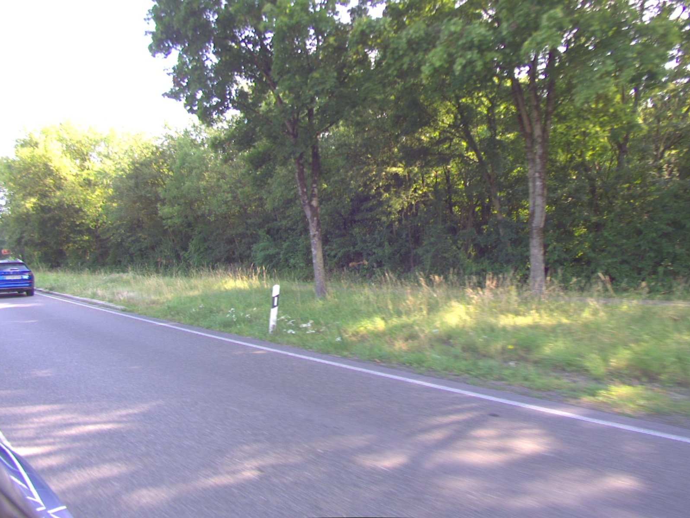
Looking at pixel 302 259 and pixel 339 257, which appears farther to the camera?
pixel 302 259

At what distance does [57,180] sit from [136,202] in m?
11.8

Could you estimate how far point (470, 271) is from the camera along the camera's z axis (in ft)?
57.7

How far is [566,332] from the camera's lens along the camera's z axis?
680 centimetres

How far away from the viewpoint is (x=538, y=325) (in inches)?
300

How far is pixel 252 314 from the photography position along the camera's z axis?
1124 centimetres

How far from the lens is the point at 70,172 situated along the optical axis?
37673mm

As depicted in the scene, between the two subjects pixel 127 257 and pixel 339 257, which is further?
pixel 127 257

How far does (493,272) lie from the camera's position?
17.6m

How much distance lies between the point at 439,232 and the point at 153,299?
1187 cm

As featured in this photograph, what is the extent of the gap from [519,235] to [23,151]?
138ft

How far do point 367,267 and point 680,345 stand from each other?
1627cm

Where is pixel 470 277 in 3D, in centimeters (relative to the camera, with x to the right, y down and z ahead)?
(527, 74, 1775)

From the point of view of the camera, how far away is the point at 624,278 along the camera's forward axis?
611 inches

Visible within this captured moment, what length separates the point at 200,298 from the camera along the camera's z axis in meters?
14.4

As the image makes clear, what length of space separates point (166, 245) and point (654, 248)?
3211 centimetres

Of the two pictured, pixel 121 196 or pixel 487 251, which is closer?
pixel 487 251

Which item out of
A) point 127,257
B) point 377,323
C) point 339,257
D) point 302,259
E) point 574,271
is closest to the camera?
point 377,323

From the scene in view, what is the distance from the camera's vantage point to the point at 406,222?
20.6m

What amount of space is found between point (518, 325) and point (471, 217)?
48.9 ft

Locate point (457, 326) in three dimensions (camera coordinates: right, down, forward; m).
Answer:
(2.04, 1.19, 7.70)

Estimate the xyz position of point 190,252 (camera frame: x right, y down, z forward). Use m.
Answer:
(-11.66, -0.47, 33.10)

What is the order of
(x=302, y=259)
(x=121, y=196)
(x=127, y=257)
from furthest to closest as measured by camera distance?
(x=127, y=257)
(x=121, y=196)
(x=302, y=259)
